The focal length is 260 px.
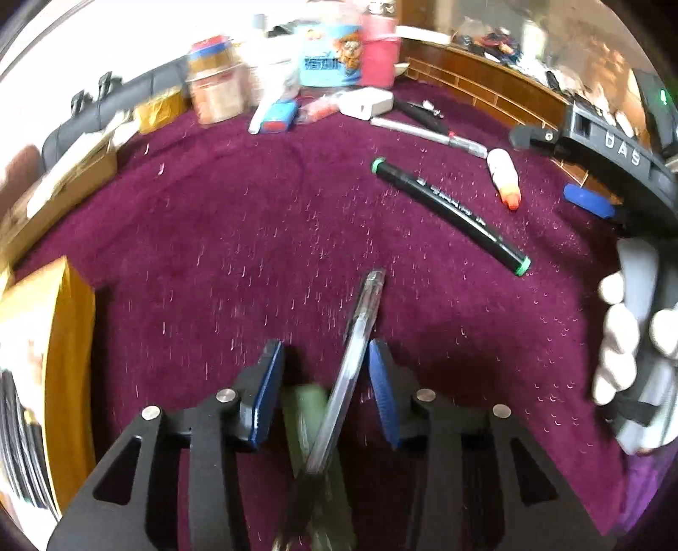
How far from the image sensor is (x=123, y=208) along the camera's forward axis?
209mm

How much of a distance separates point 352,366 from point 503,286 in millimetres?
115

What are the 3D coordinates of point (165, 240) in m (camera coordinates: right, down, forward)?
(-0.126, -0.030, 0.177)

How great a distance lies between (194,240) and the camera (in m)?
0.17

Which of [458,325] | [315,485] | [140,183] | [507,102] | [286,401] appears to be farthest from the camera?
[507,102]

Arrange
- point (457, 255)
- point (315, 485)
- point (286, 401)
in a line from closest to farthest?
point (315, 485) → point (286, 401) → point (457, 255)

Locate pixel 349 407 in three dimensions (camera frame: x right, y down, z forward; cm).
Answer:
(1.1, 6.0, 11.1)

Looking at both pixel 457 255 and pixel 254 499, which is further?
pixel 457 255

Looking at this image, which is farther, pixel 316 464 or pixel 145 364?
pixel 145 364

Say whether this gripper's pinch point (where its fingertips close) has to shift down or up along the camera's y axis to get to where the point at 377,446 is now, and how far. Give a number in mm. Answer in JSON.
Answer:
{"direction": "down", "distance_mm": 41}

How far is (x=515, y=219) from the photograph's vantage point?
0.595ft

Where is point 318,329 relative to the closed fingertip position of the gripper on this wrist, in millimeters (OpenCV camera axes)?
(-4, -8, 4)

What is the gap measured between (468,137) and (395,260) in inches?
9.44

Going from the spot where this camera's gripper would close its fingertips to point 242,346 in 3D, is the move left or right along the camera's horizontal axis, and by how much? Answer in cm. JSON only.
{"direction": "left", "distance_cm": 4.4}

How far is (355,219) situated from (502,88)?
0.91 meters

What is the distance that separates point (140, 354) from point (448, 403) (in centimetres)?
16.1

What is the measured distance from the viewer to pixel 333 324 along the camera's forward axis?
136 millimetres

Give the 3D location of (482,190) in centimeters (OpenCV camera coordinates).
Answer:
(14.4, -8.1, 20.1)

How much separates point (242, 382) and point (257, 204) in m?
0.15

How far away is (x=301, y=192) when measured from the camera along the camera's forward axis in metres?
0.20

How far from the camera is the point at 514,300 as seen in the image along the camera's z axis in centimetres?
13.8

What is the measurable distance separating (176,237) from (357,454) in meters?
0.19

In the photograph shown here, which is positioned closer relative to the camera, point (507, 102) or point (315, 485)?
point (315, 485)

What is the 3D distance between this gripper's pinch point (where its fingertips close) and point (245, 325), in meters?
0.04

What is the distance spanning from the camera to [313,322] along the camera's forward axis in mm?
137

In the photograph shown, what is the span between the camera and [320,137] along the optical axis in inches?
10.00

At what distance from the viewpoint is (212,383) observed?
118mm
